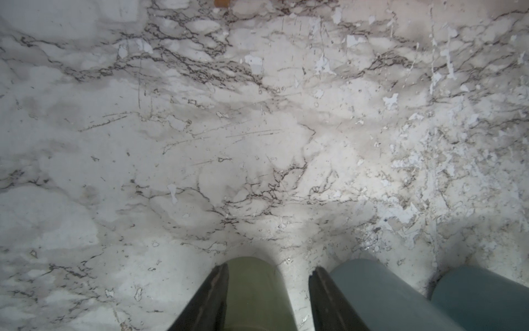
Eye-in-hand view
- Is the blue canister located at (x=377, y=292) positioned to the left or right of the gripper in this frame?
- right
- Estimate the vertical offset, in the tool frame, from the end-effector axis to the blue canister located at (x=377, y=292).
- 1.5 in down
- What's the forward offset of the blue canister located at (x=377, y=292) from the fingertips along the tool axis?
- 0.5 in
